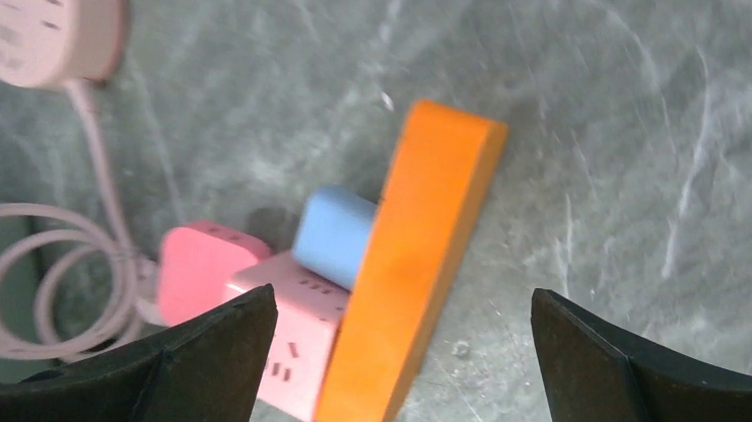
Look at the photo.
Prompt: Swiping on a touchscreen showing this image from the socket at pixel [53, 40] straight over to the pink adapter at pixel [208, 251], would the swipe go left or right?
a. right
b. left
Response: a

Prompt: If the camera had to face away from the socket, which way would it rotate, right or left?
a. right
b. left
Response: a

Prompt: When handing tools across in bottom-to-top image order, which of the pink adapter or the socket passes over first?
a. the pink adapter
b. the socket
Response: a

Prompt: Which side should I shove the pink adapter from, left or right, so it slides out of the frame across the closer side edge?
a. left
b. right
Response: b

